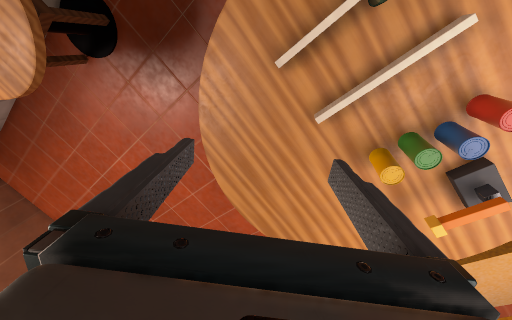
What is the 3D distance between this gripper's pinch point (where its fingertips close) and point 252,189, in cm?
66.7

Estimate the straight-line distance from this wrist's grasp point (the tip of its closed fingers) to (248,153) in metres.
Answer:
0.588

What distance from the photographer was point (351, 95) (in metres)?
0.600

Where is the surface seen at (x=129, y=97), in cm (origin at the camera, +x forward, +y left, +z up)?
(165.8, 94.9, 46.9)

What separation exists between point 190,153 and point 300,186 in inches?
26.34

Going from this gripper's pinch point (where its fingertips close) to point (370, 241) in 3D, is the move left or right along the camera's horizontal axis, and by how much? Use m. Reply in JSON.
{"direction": "right", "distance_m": 0.061}

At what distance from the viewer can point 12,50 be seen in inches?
36.51

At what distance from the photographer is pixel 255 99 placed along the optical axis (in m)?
0.701

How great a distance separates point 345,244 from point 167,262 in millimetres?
978

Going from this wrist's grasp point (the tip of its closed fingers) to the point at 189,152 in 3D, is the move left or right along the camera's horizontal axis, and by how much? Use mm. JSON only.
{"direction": "left", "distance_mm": 63}

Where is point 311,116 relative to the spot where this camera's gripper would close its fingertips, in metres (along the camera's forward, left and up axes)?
(0.483, -0.167, 0.137)

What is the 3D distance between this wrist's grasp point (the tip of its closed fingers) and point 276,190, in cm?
65.1

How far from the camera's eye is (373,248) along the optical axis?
0.126 meters

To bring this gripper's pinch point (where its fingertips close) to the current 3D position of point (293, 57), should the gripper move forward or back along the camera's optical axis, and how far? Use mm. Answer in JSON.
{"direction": "forward", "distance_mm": 417}

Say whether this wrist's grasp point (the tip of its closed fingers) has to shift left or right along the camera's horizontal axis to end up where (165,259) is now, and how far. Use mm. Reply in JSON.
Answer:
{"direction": "left", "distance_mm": 32}

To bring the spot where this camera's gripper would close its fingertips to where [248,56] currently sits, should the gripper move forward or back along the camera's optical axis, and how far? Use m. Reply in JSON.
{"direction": "forward", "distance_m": 0.439}

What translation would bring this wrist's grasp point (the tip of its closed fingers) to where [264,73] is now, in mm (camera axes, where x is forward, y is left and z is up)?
(452, -19, 259)

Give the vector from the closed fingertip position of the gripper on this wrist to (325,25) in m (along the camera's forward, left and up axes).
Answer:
(0.331, -0.163, 0.329)

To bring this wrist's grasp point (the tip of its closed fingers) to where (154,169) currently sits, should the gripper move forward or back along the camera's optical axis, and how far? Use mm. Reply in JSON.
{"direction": "back", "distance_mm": 73}

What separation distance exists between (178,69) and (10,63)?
782 mm
